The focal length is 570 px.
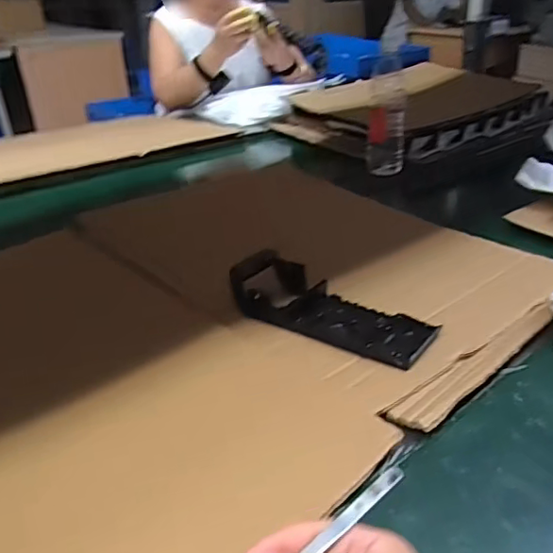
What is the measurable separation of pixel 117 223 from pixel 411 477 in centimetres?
58.9

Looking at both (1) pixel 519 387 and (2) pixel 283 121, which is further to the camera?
(2) pixel 283 121

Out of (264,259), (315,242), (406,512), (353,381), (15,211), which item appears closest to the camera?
(406,512)

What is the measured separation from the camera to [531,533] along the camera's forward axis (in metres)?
0.372

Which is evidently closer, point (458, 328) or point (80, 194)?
point (458, 328)

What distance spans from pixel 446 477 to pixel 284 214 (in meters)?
0.575

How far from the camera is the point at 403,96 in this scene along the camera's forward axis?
1.008 m

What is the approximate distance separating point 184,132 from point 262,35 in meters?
0.341

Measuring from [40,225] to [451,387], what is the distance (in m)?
0.882

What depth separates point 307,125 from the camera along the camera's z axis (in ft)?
4.509

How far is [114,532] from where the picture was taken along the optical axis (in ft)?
1.326

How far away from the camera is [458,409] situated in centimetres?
46.8

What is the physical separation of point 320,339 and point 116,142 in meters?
1.056

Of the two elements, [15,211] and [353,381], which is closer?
[353,381]

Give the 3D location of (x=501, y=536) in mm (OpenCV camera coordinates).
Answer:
(154, 178, 370)

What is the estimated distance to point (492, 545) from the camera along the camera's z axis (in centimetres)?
36.4

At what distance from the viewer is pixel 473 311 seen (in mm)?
684

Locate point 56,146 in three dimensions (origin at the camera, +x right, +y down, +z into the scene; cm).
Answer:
(-51.3, -30.3, 142.0)

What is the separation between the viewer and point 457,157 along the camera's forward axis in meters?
1.216

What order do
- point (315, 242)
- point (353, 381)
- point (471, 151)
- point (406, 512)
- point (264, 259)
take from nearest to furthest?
point (406, 512) → point (353, 381) → point (264, 259) → point (315, 242) → point (471, 151)

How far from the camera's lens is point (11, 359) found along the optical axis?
1.877ft

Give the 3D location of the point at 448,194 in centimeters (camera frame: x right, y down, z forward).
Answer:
(37.3, -17.6, 121.9)

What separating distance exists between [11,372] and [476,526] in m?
0.430
